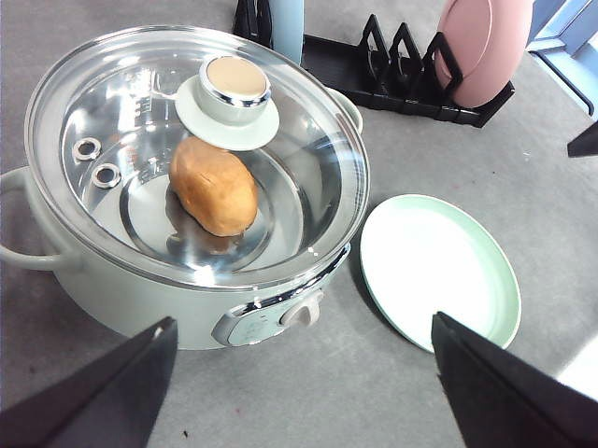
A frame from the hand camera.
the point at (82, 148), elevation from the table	9.8 cm
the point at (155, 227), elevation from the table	3.8 cm
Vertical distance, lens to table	37.7 cm
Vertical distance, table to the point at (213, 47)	13.7 cm
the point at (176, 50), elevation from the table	13.4 cm
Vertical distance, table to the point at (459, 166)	0.0 cm
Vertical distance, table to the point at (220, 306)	11.5 cm
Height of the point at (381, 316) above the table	0.0 cm
